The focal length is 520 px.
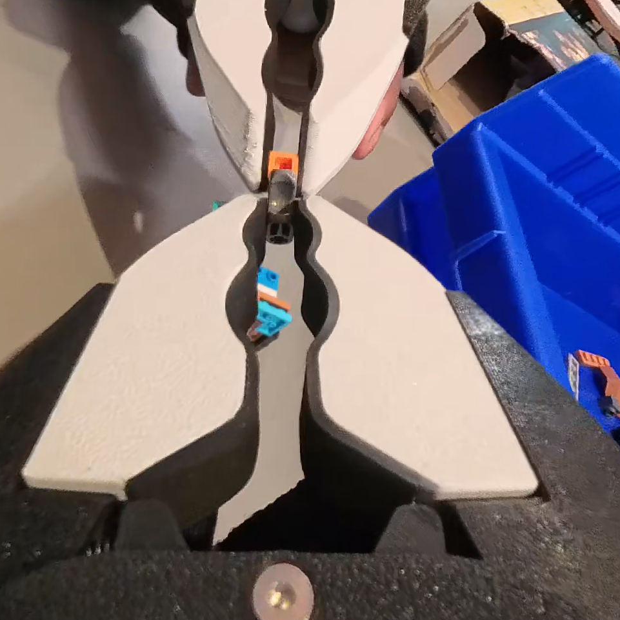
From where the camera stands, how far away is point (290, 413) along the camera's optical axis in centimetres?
23.4

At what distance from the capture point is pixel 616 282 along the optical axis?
32.4 cm

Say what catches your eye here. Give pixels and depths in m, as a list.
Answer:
- orange brick (282,162): 0.140 m

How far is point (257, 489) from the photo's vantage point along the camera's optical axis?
0.691 ft

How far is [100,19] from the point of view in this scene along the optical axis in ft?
0.865

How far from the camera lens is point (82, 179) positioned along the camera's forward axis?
0.714 feet

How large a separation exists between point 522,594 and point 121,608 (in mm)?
39

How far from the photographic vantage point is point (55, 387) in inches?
2.97

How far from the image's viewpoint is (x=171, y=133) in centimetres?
25.9

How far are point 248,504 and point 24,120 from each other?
0.185 metres

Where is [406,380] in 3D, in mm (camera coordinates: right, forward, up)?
(14, 81, -10)

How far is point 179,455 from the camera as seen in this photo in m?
0.069

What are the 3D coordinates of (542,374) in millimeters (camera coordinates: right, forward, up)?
(35, 84, -9)
